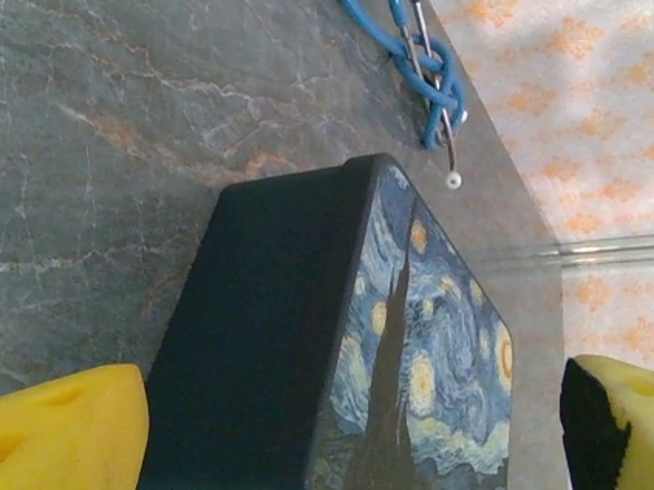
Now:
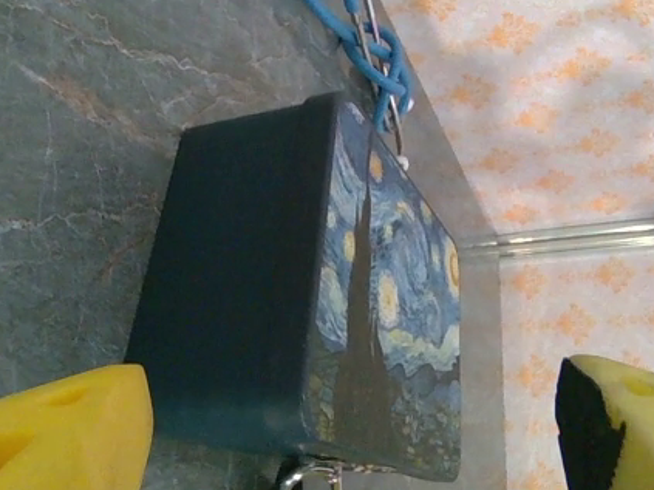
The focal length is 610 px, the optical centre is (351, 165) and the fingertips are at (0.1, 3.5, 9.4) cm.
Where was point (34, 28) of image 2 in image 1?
[74, 66]
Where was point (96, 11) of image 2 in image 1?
[137, 44]
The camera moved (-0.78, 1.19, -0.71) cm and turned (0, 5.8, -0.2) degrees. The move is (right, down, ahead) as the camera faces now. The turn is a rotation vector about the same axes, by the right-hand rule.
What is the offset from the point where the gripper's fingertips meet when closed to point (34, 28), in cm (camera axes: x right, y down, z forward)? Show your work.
Match in image 1: (74, 66)
Lens distortion: small
Without the rotation = (74, 66) rotated by (0, -5.8, 0.2) degrees = (-4, 60)
Disparity in x = -4 - 34 = -38 px
Pixels from centre = -4 - 351 = -355 px
Depth = (focal length * move right - pixels from centre * move ahead) / disparity = (610 * (-0.78) - (-355) * (-0.71)) / (-38) = (-475.8 - 252.05) / (-38) = -727.85 / (-38) = 19.2 cm
Right of the camera = (x - centre x) * depth / focal length = (34 - 351) * 19.2 / 610 = -10.0 cm
Down from the camera = (y - centre y) * depth / focal length = (28 - 165) * 19.2 / 610 = -4.3 cm
From the fingertips = (right, down, depth) - fingertips = (-10.0, -4.3, 19.2) - (0.1, 3.5, 9.4) = (-10.1, -7.8, 9.8) cm
If I closed now, would that point be between the fingertips? no
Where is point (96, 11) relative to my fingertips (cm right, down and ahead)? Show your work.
Match in image 1: (137, 44)
Lens distortion: small
Without the rotation = (137, 44) rotated by (0, -5.8, 0.2) degrees = (65, 38)
Disparity in x = 65 - 96 = -31 px
Pixels from centre = 65 - 351 = -286 px
Depth = (focal length * move right - pixels from centre * move ahead) / disparity = (610 * (-0.78) - (-286) * (-0.71)) / (-31) = (-475.8 - 203.06) / (-31) = -678.86 / (-31) = 21.9 cm
Right of the camera = (x - centre x) * depth / focal length = (96 - 351) * 21.9 / 610 = -9.2 cm
Down from the camera = (y - centre y) * depth / focal length = (11 - 165) * 21.9 / 610 = -5.5 cm
From the fingertips = (right, down, depth) - fingertips = (-9.2, -5.5, 21.9) - (0.1, 3.5, 9.4) = (-9.3, -9.0, 12.5) cm
If I closed now, would that point be between the fingertips? no
